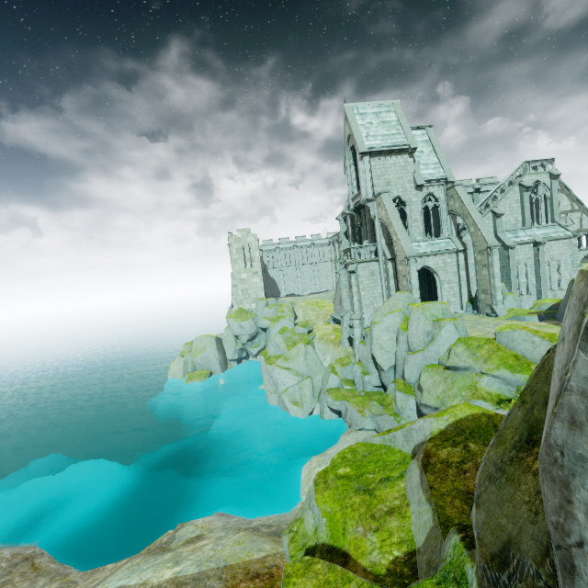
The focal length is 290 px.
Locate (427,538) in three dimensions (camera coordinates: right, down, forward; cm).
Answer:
(180, 330, 397)

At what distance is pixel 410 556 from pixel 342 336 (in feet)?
88.0

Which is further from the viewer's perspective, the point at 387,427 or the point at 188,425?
the point at 188,425

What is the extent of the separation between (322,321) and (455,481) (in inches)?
1377

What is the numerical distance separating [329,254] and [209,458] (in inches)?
1826

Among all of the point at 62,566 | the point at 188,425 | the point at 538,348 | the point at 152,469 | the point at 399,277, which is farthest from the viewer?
the point at 188,425

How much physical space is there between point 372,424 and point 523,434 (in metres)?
19.9

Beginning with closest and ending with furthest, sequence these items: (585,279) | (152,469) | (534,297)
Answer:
1. (585,279)
2. (152,469)
3. (534,297)

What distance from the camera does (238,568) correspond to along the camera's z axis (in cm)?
910

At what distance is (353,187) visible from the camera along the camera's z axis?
29984mm

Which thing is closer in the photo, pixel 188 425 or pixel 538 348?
pixel 538 348

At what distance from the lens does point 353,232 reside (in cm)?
3416

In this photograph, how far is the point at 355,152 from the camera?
3048 cm

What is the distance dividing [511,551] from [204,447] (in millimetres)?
31899

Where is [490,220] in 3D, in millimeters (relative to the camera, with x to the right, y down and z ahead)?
(19463, -7247, 29172)

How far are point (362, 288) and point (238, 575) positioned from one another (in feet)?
74.0

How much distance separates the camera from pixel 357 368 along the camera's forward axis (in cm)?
2473

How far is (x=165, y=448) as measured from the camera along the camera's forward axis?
99.1 ft

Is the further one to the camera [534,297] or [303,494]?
[534,297]

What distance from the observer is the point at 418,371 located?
59.6 feet

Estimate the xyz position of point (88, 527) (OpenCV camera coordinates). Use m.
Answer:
(-12.63, 14.38, 18.08)

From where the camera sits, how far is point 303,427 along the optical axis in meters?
26.2

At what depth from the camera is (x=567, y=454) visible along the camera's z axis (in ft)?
4.29
